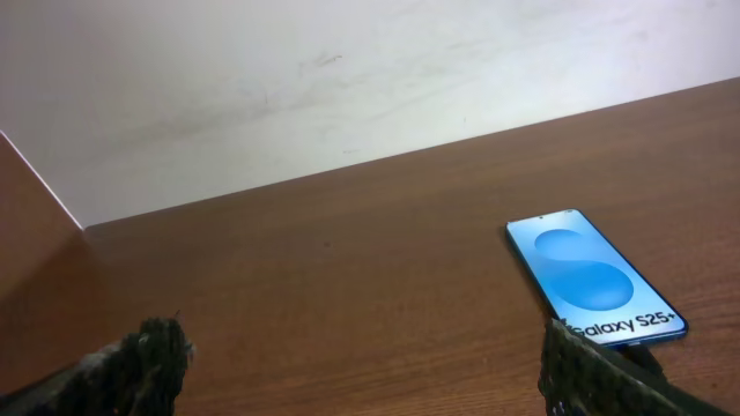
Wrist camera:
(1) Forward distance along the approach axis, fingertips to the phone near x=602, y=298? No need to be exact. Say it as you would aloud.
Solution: Fifteen centimetres.
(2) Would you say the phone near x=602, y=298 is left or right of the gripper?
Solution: Right.
